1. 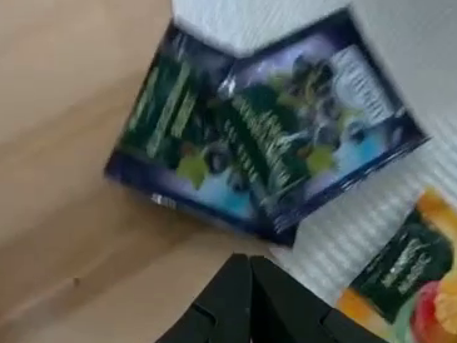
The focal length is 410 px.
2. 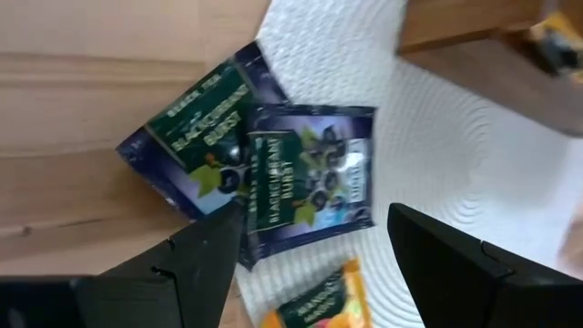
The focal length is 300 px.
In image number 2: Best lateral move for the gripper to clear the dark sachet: right.
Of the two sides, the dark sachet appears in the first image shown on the right.
